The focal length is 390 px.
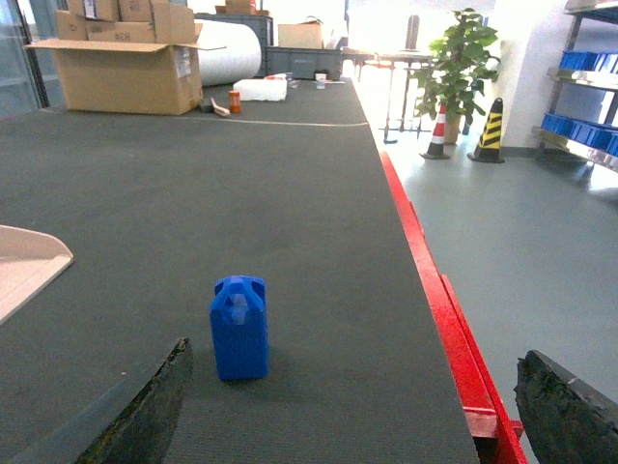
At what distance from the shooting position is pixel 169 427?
86mm

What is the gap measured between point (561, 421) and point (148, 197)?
0.78 m

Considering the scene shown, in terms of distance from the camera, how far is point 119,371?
35.6cm

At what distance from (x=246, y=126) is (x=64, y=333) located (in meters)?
1.08

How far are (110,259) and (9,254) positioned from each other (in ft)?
0.42

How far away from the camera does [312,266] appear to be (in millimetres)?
543

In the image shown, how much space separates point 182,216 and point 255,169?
0.29m

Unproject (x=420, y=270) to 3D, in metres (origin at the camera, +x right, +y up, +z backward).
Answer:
(0.151, -0.040, -0.555)

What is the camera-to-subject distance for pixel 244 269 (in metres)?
0.53

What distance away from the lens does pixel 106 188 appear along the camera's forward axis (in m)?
0.79

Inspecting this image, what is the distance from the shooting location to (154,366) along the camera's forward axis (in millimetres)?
83

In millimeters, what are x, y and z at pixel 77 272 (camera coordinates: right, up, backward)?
(-313, -39, -506)

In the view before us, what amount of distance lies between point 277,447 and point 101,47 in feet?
4.88

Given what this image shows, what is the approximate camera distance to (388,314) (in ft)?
1.47

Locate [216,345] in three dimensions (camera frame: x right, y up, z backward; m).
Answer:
(-0.084, -0.088, -0.331)

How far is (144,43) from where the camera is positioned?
53.68 inches

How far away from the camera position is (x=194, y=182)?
2.758ft

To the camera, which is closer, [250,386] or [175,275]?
[250,386]

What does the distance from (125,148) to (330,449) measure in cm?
101.0

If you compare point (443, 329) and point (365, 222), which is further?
point (365, 222)

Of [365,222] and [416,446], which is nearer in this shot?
[416,446]

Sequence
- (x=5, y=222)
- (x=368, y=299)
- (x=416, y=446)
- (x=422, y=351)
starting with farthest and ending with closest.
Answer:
(x=5, y=222), (x=368, y=299), (x=422, y=351), (x=416, y=446)

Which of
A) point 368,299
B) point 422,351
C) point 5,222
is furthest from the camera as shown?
point 5,222
